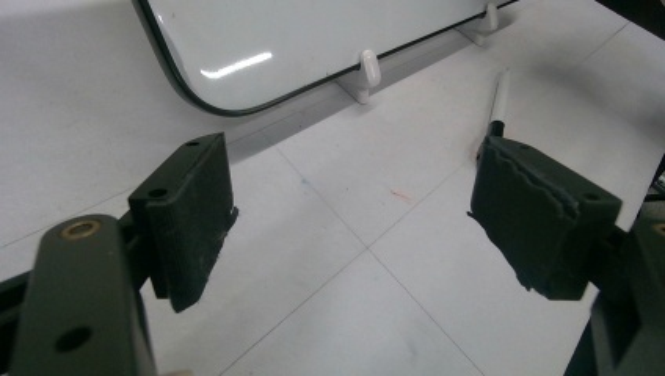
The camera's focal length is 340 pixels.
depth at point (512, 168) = 0.09 meters
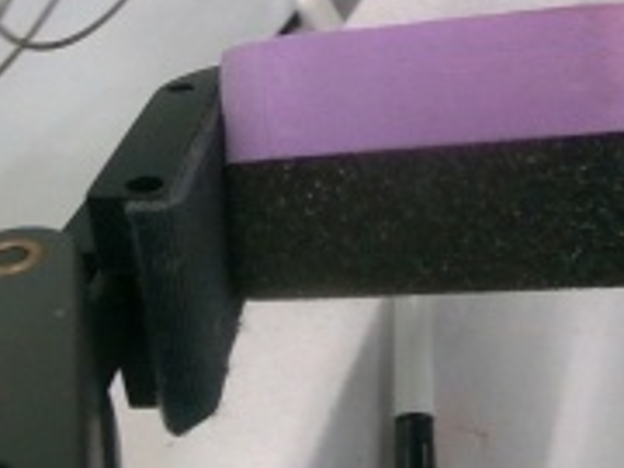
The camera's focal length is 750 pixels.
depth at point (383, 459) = 0.20 meters
